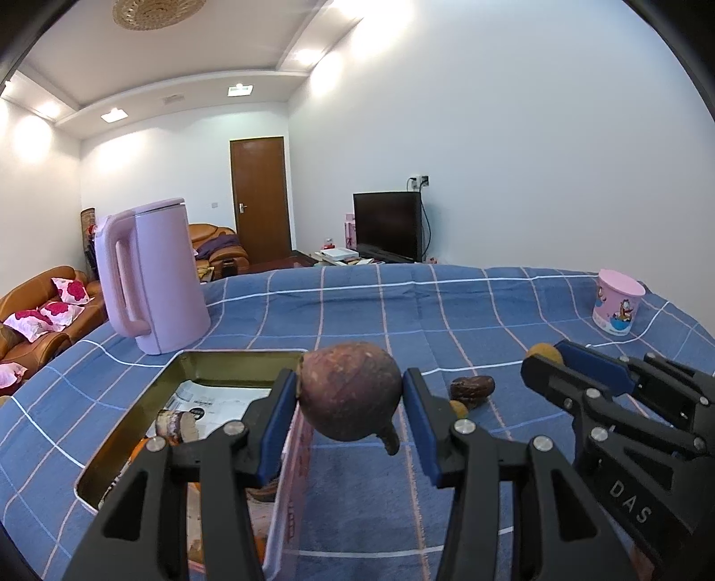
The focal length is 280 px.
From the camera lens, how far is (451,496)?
0.461 ft

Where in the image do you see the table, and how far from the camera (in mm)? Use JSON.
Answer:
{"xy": [469, 313], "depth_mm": 381}

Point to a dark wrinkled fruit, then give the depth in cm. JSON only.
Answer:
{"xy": [473, 388], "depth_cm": 21.3}

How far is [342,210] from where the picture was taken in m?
2.683

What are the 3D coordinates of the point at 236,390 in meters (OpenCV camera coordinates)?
(-0.117, 0.088, 0.256)

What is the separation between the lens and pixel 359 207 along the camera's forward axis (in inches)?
81.11

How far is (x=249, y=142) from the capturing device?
3.492 m

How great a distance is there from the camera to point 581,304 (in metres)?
0.365

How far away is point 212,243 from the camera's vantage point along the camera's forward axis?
3.095 m

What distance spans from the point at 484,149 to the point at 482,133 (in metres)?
0.096

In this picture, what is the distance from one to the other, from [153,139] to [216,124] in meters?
1.033

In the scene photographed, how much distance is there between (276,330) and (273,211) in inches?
162.37

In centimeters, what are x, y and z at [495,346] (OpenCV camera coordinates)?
(18.4, 5.1, 30.8)

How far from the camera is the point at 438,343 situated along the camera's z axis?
0.328m

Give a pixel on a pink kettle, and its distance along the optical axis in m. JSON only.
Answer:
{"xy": [154, 277], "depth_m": 0.298}

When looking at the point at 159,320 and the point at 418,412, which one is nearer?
the point at 418,412

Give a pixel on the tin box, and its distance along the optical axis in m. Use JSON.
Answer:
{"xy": [134, 402], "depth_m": 0.165}

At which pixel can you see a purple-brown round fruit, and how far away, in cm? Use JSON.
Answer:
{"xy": [351, 393], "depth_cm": 10.3}

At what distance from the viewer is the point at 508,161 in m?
1.024

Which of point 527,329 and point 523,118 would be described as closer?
point 527,329

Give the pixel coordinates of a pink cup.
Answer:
(619, 306)

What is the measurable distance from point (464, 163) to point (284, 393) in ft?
5.147
